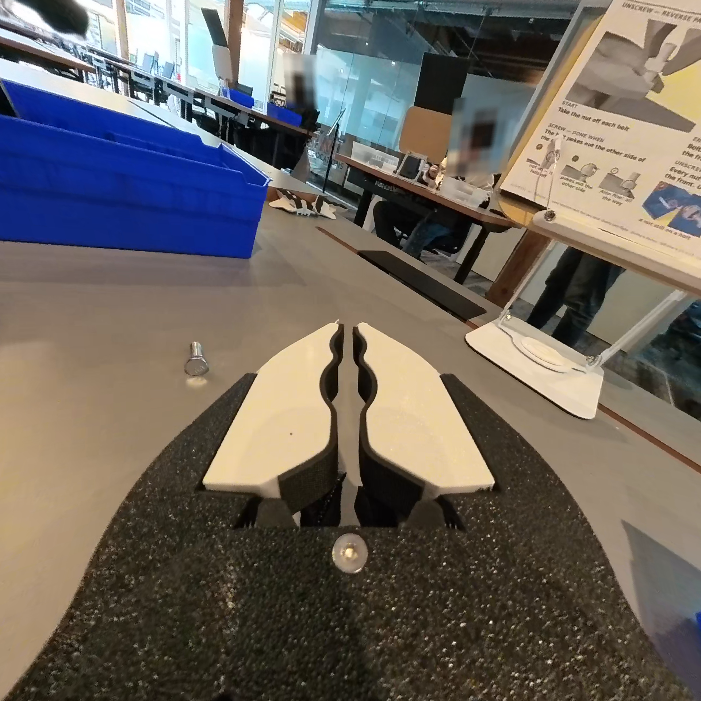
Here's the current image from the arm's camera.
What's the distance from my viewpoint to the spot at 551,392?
34.9 cm.

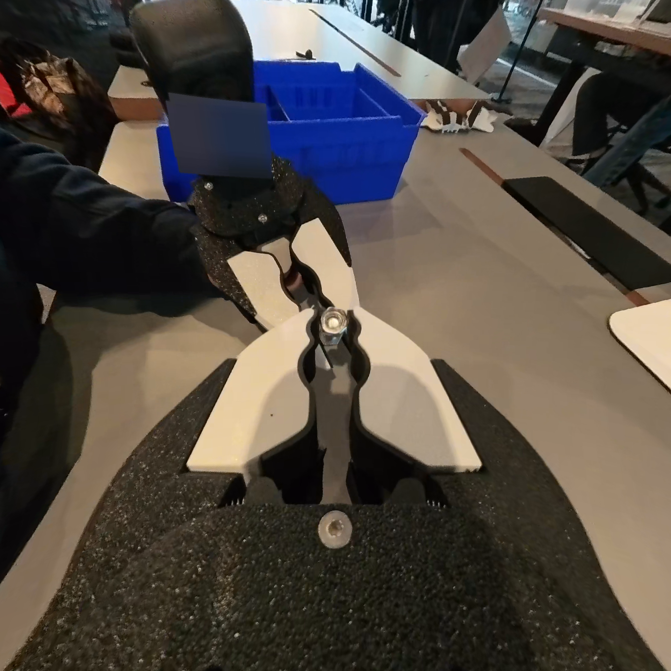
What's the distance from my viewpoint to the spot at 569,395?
24.2 cm.

